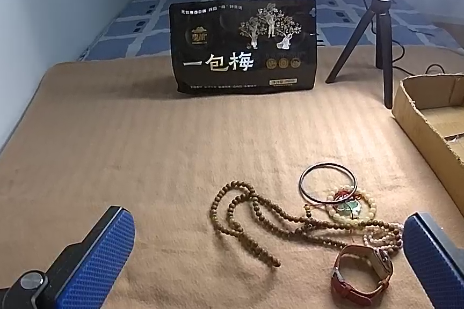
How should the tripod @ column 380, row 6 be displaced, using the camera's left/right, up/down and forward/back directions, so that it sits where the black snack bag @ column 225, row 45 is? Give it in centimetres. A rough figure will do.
left 25, down 6, forward 2
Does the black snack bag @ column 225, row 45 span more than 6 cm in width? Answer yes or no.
Yes.
